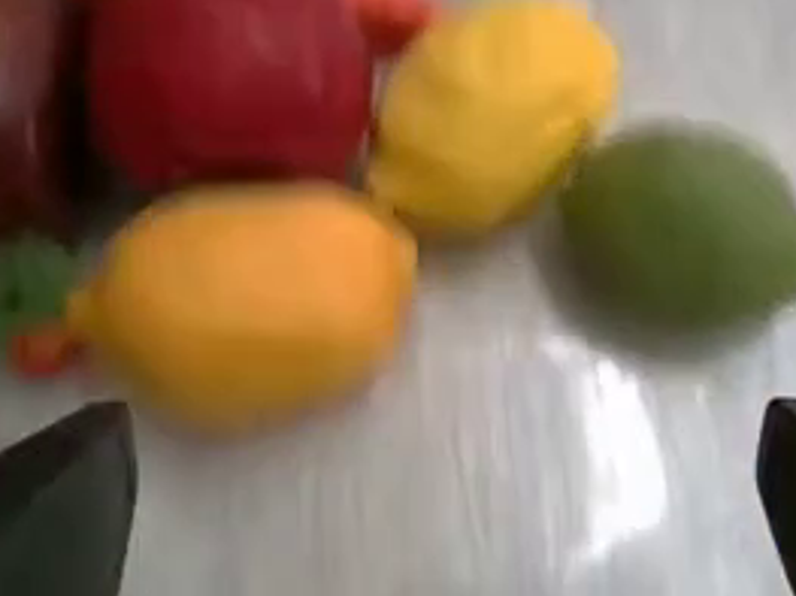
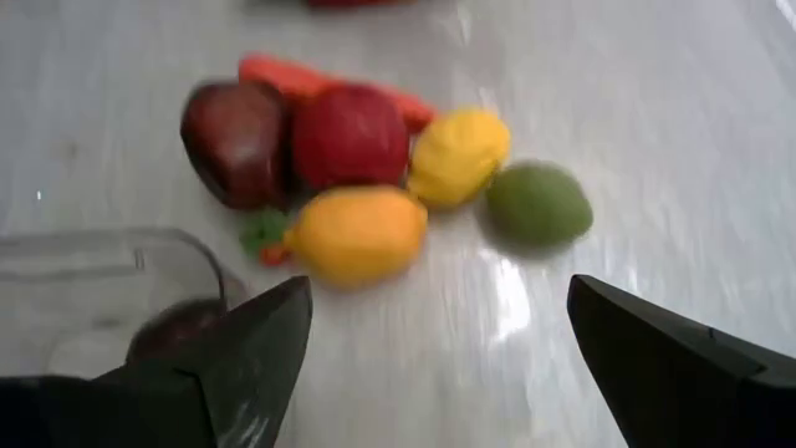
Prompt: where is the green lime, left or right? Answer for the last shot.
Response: right

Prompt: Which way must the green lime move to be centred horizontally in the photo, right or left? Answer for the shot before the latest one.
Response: left

